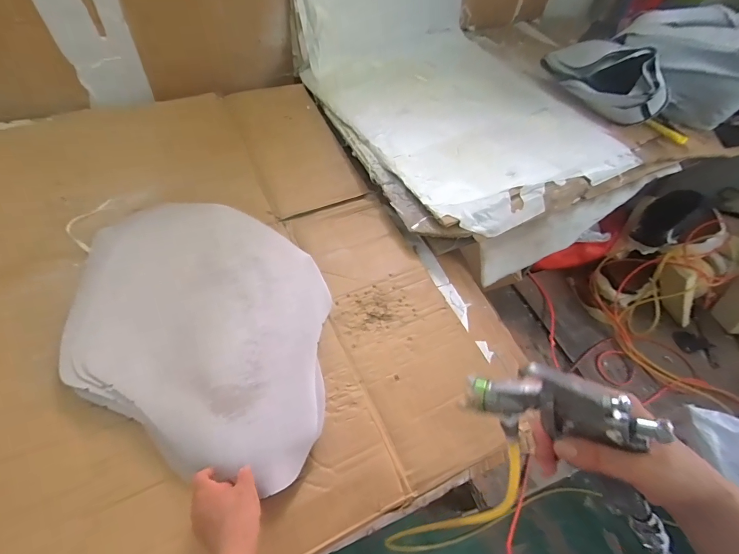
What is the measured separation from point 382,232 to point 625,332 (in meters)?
1.189

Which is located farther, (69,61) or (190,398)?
(69,61)

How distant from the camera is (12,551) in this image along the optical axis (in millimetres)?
481

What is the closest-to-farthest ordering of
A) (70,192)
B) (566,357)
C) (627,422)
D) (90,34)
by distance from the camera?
1. (627,422)
2. (70,192)
3. (90,34)
4. (566,357)

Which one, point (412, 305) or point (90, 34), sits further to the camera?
point (90, 34)

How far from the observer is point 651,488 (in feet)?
0.877

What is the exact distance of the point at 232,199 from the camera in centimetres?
85.2

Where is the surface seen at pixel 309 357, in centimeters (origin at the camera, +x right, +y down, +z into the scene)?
(-10.1, 13.5, 62.6)

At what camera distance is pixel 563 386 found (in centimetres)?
27.4

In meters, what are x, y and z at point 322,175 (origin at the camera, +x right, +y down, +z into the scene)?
(-0.115, -0.250, 0.911)

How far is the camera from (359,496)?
1.784 feet

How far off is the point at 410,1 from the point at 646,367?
4.880 feet

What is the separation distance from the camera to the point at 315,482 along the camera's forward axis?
0.544 metres

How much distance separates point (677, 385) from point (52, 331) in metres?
1.833

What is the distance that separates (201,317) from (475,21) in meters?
1.302

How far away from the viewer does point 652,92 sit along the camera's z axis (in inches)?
35.00

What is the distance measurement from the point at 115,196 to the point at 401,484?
81.1 cm

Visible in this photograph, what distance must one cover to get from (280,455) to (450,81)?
3.398 feet

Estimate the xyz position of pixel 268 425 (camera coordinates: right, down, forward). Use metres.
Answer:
(-0.150, 0.221, 0.553)

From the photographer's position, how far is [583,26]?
1276 millimetres

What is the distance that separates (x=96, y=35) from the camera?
0.910 meters

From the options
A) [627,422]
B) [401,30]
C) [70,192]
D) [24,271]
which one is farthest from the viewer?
[401,30]

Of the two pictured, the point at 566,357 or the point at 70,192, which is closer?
the point at 70,192
